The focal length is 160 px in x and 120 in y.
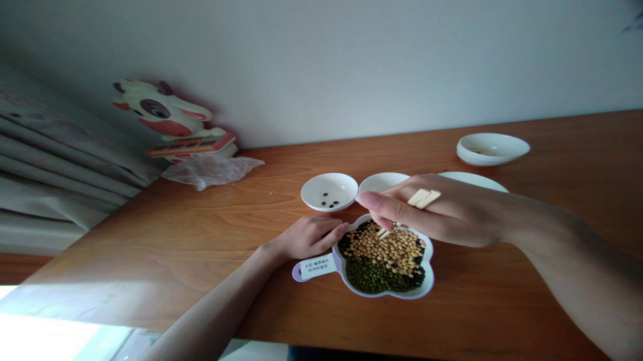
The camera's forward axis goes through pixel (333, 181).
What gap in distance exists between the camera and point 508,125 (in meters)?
0.526

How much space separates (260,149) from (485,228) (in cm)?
65.2

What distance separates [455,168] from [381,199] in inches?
14.59

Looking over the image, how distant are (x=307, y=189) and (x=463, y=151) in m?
0.370

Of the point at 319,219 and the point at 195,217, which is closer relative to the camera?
the point at 319,219

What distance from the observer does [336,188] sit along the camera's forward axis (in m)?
0.306

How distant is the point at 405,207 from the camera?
0.116 meters

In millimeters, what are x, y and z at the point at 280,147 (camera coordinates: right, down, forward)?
(-206, -174, 604)

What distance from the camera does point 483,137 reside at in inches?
14.43

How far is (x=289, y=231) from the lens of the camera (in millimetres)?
264

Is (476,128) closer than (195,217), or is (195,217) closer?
(195,217)

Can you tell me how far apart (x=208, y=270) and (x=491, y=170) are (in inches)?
25.47

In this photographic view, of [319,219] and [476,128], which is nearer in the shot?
[319,219]

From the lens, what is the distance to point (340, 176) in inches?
12.61

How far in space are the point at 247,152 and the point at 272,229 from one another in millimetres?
425

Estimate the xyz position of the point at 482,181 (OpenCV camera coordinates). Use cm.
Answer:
(25.3, 0.1, 26.4)

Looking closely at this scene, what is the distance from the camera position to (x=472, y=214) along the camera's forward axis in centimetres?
10.9

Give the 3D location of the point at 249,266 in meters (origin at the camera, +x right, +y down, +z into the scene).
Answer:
(-0.123, 0.167, 0.228)

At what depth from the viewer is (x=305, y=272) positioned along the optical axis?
220 millimetres

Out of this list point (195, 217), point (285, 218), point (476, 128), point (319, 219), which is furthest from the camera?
point (476, 128)

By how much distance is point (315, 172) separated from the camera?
17.45 inches

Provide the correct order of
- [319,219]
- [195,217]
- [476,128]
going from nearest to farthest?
[319,219] → [195,217] → [476,128]

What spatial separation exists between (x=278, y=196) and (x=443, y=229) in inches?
14.14
